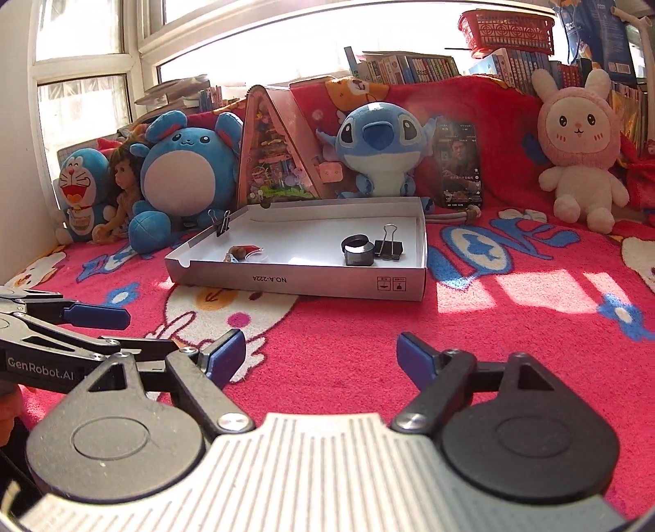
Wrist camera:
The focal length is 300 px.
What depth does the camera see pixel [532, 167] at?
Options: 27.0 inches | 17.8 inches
17.8 inches
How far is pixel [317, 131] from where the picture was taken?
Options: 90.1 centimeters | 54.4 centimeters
54.4 centimeters
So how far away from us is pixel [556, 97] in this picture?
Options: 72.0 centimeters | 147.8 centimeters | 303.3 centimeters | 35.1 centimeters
35.1 centimeters
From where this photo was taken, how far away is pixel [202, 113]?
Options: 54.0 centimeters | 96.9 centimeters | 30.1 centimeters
54.0 centimeters
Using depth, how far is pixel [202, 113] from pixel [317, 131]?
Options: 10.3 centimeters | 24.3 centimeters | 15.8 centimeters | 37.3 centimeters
24.3 centimeters
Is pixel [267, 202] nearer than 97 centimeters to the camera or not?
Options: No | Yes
Yes
